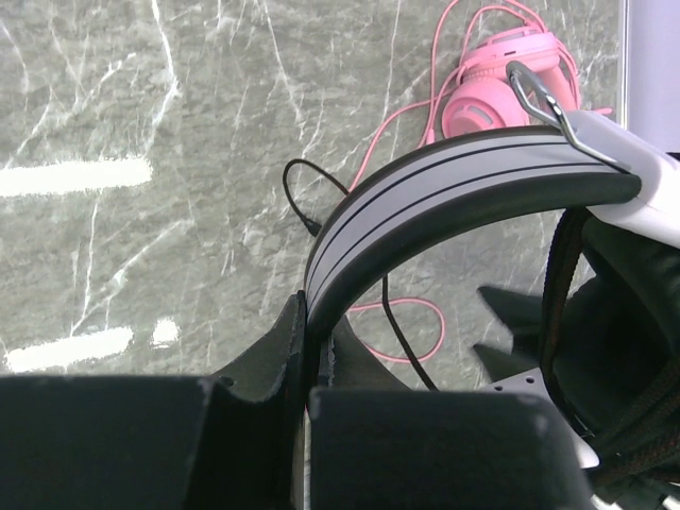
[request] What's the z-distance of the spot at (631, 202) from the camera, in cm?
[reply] roughly 9.3 centimetres
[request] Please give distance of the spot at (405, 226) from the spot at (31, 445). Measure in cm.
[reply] roughly 7.6 centimetres
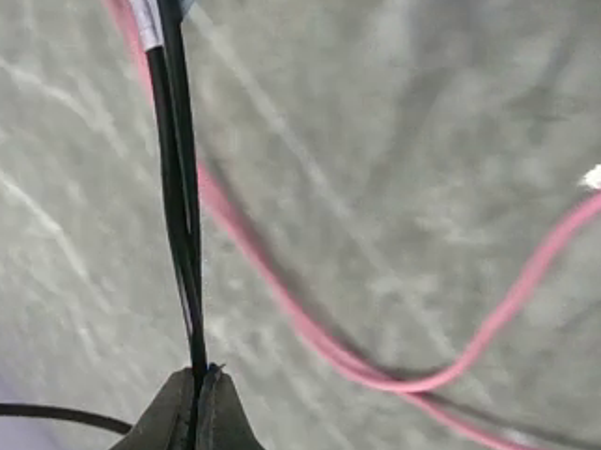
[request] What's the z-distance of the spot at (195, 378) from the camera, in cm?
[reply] roughly 13.6 centimetres
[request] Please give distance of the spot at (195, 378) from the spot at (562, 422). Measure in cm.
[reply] roughly 14.1 centimetres
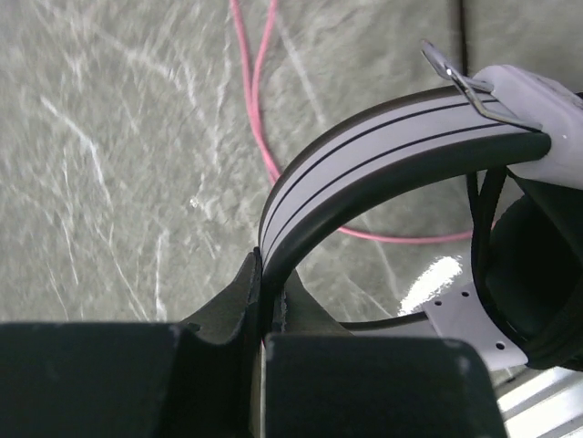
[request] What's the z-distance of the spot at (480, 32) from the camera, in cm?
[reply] roughly 25.0 centimetres
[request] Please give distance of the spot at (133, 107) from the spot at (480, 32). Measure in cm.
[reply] roughly 32.3 centimetres
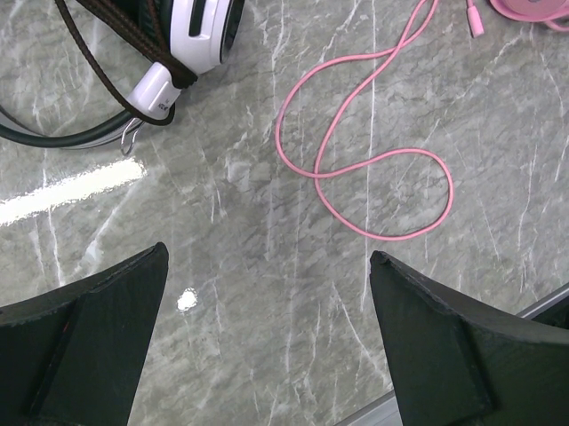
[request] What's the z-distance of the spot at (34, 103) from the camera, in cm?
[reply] roughly 26.7 centimetres
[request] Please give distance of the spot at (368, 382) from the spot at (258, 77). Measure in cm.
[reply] roughly 33.5 centimetres
